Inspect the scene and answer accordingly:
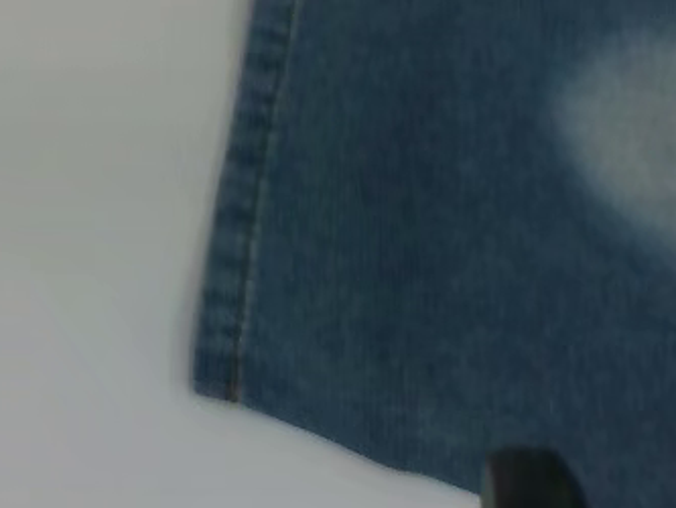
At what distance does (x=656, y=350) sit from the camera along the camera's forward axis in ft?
1.471

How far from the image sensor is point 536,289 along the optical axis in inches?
17.78

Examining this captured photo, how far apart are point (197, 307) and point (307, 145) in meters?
0.076

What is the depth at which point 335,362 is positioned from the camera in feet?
1.416

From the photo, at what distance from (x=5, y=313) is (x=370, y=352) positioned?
0.127m

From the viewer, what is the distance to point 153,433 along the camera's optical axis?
41.5cm

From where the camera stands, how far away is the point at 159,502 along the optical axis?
1.335 feet

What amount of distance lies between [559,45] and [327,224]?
0.121m

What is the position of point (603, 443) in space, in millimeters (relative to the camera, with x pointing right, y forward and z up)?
(92, 433, -66)

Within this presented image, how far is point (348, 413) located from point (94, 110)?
0.479 ft

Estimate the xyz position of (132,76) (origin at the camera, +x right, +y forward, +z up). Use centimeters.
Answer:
(-7.7, 46.5, 6.7)

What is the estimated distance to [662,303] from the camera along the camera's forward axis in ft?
1.497

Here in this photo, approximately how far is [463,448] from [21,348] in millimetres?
154

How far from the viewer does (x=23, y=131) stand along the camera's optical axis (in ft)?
1.476

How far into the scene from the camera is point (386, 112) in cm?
47.1

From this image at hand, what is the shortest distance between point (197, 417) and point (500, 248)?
126mm

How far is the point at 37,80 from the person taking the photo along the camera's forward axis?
18.06 inches

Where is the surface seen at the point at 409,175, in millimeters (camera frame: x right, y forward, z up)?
(26, 462, 29)
